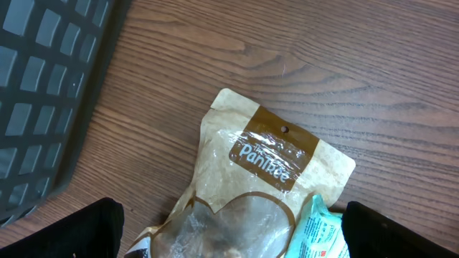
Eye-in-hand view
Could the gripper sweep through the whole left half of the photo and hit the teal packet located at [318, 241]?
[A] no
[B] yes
A

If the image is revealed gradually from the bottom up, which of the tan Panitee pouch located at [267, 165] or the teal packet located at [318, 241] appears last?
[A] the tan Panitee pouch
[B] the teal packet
A

